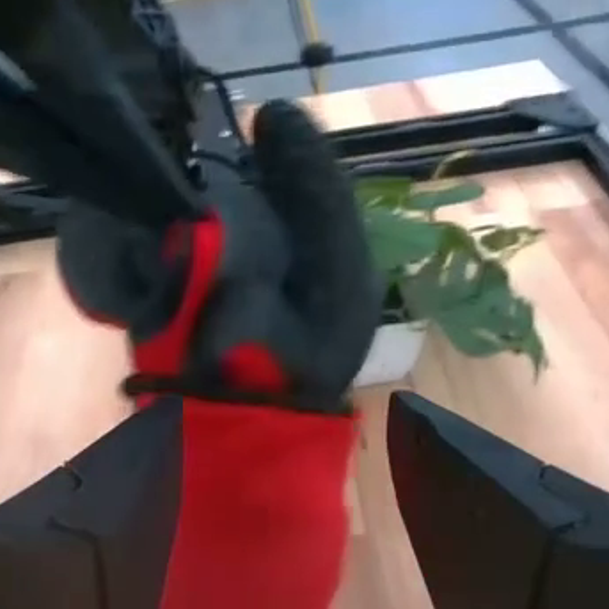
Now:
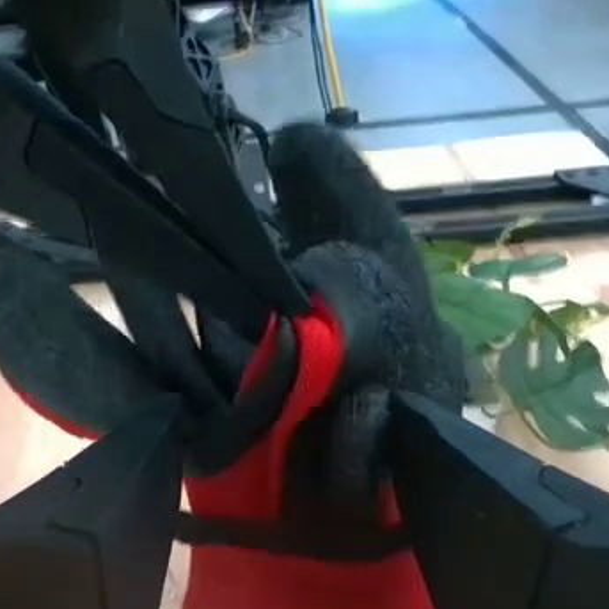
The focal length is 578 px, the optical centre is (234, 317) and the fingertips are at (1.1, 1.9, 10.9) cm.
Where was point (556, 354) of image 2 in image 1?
[465, 274]
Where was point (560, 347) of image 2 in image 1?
[471, 267]
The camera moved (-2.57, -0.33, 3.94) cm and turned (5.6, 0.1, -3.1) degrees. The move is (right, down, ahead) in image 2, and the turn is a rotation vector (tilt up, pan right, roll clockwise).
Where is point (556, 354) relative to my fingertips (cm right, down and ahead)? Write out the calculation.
Same point in image 1: (465, 274)
Lens distortion: small
With the camera's turn undone = (465, 274) rotated by (-5.6, -0.1, 3.1) degrees = (464, 343)
Disparity in x = 464 - 556 = -92 px
Pixels from centre = 464 - 234 = 230 px
Depth = (focal length * move right - pixels from centre * move ahead) / disparity = (578 * (-2.57) - 230 * 3.94) / (-92) = (-1485.46 - 906.2) / (-92) = -2391.66 / (-92) = 26.0 cm
Right of the camera: about 14.6 cm
Down from the camera: about 1.7 cm
Offset = (right, down, depth) - fingertips = (14.6, 1.7, 26.0) - (1.1, 1.9, 10.9) = (13.5, -0.2, 15.1) cm
Between the fingers? no
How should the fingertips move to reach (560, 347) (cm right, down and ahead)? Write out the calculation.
Same point in image 1: (471, 267)
Lens distortion: small
With the camera's turn undone = (471, 267) rotated by (-5.6, -0.1, 3.1) degrees = (470, 336)
Disparity in x = 470 - 560 = -90 px
Pixels from centre = 470 - 234 = 236 px
Depth = (focal length * move right - pixels from centre * move ahead) / disparity = (578 * (-2.57) - 236 * 3.94) / (-90) = (-1485.46 - 929.84) / (-90) = -2415.3 / (-90) = 26.8 cm
Right of the camera = (x - centre x) * depth / focal length = (560 - 234) * 26.8 / 578 = 15.1 cm
Down from the camera = (y - centre y) * depth / focal length = (347 - 317) * 26.8 / 578 = 1.4 cm
Offset = (right, down, depth) - fingertips = (15.1, 1.4, 26.8) - (1.1, 1.9, 10.9) = (14.0, -0.5, 15.9) cm
Between the fingers? no
